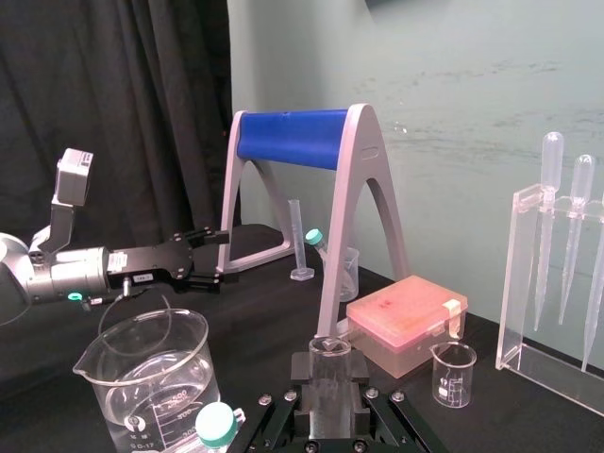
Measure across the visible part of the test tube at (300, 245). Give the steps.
Real size ≈ 11.4 cm
Edge pixels: (300, 213), (302, 280)
Apparent size = √((302 − 300)² + (280 − 213)²) = 67 px
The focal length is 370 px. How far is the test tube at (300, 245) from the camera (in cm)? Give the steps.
Distance = focal length × real size / apparent size = 370 × 11.4 / 67 = 63.0 cm
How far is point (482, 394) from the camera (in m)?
0.36
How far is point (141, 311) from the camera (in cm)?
57.6
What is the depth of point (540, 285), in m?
0.37
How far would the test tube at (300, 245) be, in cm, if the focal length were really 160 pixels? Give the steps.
Distance = focal length × real size / apparent size = 160 × 11.4 / 67 = 27.2 cm
